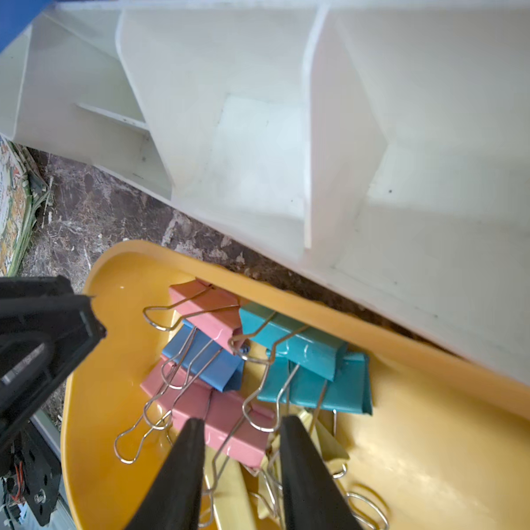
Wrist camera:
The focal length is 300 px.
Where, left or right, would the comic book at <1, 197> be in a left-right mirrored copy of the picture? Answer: right
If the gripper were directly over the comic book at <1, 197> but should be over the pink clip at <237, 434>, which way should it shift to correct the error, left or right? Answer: right
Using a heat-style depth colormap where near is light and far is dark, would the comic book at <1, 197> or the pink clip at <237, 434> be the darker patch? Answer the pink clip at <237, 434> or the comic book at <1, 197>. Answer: the comic book
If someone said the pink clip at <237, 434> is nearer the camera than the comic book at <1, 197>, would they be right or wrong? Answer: right
